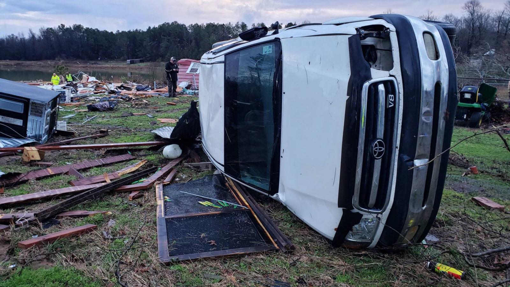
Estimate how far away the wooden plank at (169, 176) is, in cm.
504.3
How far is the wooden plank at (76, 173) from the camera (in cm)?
510.5
